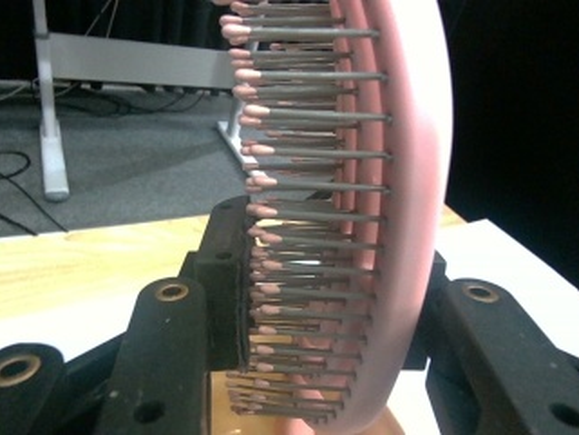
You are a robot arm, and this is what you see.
Identify the one closer to the camera: the surface at <183, 84> or the surface at <462, 82>. Answer in a sentence.

The surface at <462, 82> is closer.

What distance is there between the surface at <570, 95> and the surface at <420, 254>? No need to be exact. Tell me briefly.

~4 ft

Range to the surface at <152, 67>? No need to be exact. Tell me briefly.

Somewhere near 5 ft.

I'd like the distance from the camera to the surface at <570, 95>. No need to be exact. Tell me briefly.

Roughly 4 ft from the viewpoint.

Looking at this photo, what's the depth of the surface at <120, 64>? No need to be exact. Tell me briefly.

Estimated at 5 ft.

